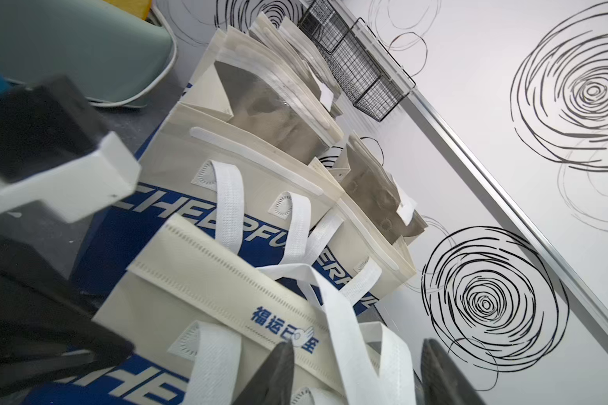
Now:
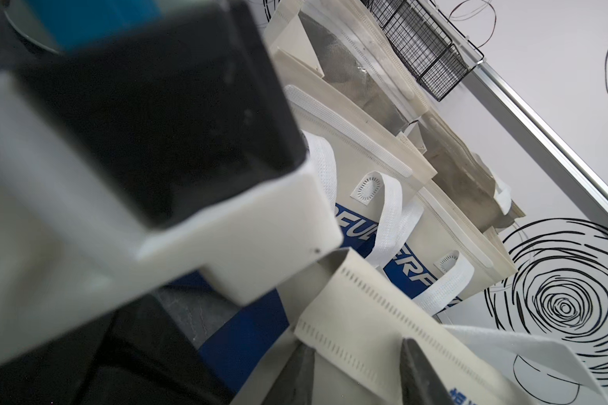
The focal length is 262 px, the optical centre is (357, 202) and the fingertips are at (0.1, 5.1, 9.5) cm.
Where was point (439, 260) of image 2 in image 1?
[357, 265]
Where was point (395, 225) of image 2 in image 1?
[304, 236]
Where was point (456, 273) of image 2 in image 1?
[365, 275]
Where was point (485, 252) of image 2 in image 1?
[391, 257]
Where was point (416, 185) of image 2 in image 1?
[328, 201]
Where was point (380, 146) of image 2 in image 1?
[291, 171]
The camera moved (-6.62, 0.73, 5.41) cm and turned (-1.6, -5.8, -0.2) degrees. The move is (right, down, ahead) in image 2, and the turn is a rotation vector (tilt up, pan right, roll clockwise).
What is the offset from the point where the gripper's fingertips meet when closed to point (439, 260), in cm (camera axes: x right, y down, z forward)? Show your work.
In image 1: (357, 265)
Lens distortion: small
Corrected for the turn = (357, 265) rotated by (1.6, 5.8, 0.2) degrees = (383, 258)
Disparity in x = 383 - 439 = -56 px
Pixels from centre = 383 - 357 = 26 px
Depth = (focal length * move right - pixels from centre * move ahead) / disparity = (262 * (-6.62) - 26 * 5.41) / (-56) = (-1734.44 - 140.66) / (-56) = -1875.1 / (-56) = 33.5 cm
Right of the camera ~ 10.5 cm
Down from the camera ~ 6.8 cm
Offset = (right, down, depth) - fingertips = (10.5, 6.8, 33.5) - (0.1, 5.1, 9.5) = (10.4, 1.7, 24.0) cm
Between the fingers? no
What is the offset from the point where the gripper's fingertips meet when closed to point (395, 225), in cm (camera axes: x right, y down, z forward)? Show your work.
In image 1: (304, 236)
Lens distortion: small
Corrected for the turn = (304, 236) rotated by (1.6, 5.8, 0.2) degrees = (331, 228)
Disparity in x = 331 - 395 = -64 px
Pixels from centre = 331 - 357 = -26 px
Depth = (focal length * move right - pixels from centre * move ahead) / disparity = (262 * (-6.62) - (-26) * 5.41) / (-64) = (-1734.44 - (-140.66)) / (-64) = -1593.78 / (-64) = 24.9 cm
Right of the camera ~ 3.5 cm
Down from the camera ~ 2.0 cm
Offset = (right, down, depth) - fingertips = (3.5, 2.0, 24.9) - (0.1, 5.1, 9.5) = (3.4, -3.1, 15.4) cm
Between the fingers? no
